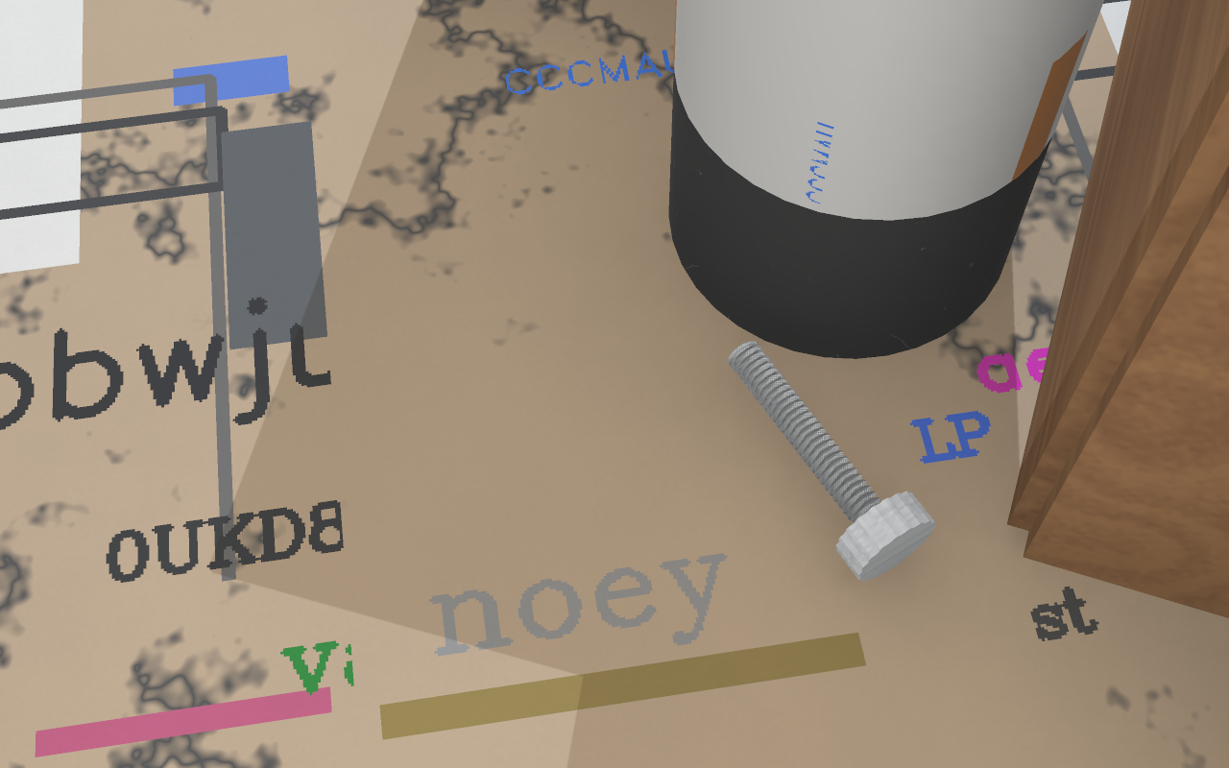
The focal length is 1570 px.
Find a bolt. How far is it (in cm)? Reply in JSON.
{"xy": [871, 518], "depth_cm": 23.2}
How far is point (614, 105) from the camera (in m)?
0.287
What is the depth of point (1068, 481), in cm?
21.9
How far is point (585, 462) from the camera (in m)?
0.252
